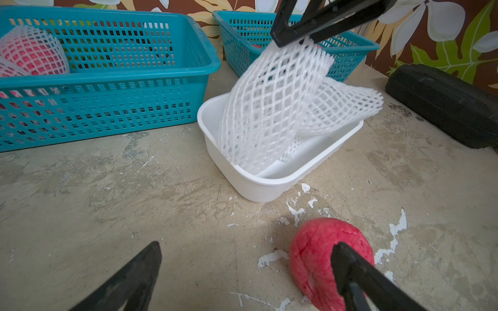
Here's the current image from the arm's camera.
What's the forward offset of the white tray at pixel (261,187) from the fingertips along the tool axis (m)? 0.088 meters along the approach axis.
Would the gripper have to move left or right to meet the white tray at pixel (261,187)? For the white tray at pixel (261,187), it's right.
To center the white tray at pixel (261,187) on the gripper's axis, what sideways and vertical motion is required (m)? You'd move 0.015 meters to the right and 0.026 meters down.
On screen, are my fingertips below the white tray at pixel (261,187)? Yes.
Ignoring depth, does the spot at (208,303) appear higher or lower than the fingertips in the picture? In the picture, the spot at (208,303) appears lower than the fingertips.
